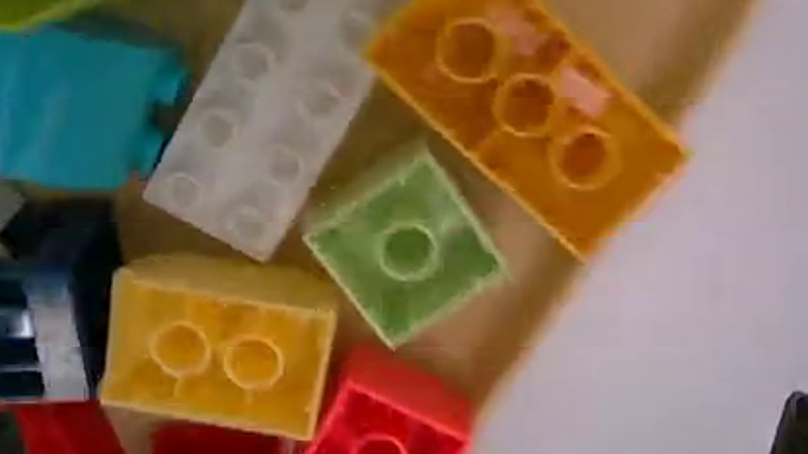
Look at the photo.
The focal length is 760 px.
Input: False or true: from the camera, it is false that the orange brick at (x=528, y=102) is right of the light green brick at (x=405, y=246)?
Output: False.
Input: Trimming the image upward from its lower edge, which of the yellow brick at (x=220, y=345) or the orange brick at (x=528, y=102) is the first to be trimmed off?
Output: The yellow brick.
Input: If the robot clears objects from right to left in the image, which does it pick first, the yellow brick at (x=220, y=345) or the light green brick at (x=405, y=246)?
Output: The light green brick.
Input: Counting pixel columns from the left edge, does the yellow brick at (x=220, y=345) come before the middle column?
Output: Yes.
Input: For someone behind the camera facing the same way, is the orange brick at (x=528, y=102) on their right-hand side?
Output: Yes.
